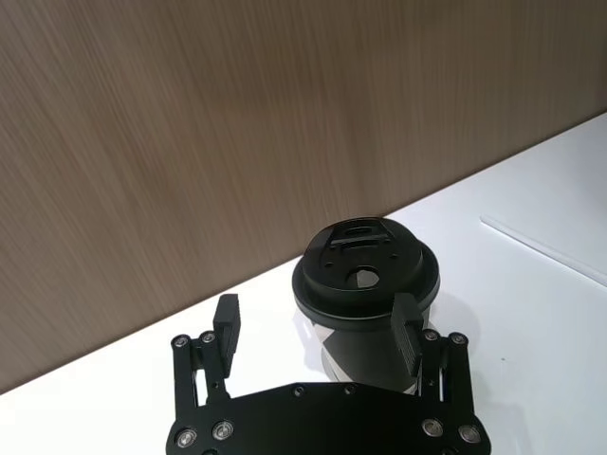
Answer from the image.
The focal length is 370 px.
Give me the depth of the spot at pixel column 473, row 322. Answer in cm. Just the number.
28

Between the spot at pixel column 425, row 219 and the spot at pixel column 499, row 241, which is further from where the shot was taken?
spot at pixel column 425, row 219

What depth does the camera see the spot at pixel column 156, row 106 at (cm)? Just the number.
31

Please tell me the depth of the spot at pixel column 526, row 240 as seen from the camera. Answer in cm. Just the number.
35

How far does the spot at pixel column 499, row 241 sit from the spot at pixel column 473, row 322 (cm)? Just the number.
11

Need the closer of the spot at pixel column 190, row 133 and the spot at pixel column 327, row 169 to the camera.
spot at pixel column 190, row 133

